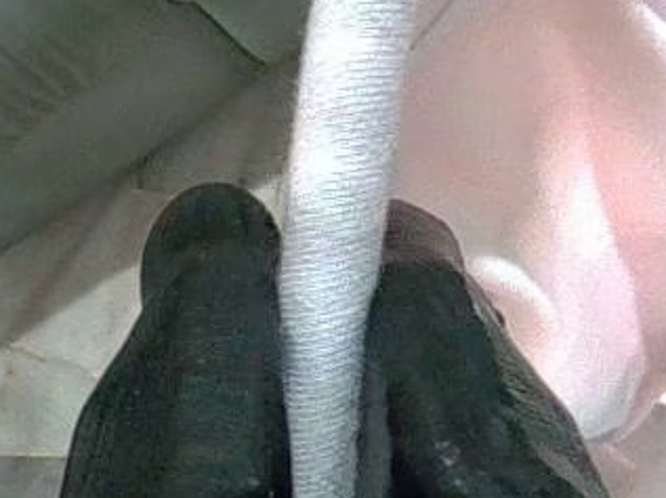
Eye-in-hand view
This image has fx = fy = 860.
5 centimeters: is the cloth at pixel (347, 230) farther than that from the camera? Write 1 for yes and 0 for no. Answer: 1
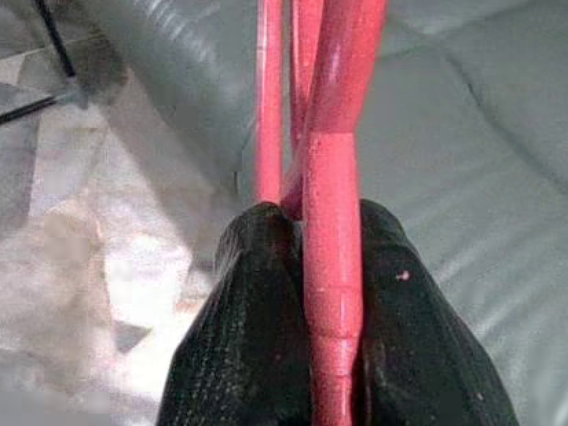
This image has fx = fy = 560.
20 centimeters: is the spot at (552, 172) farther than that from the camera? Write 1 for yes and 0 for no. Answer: 1
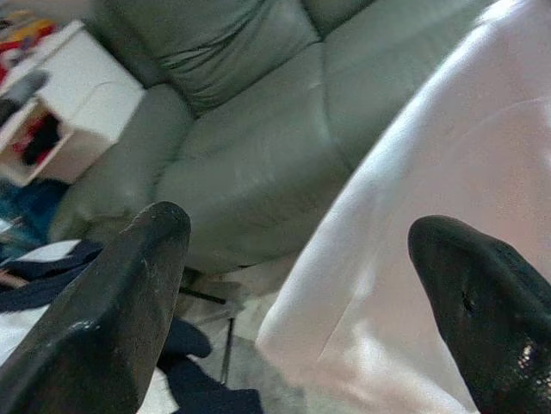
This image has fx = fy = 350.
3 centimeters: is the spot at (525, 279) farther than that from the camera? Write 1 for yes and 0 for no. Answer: 1
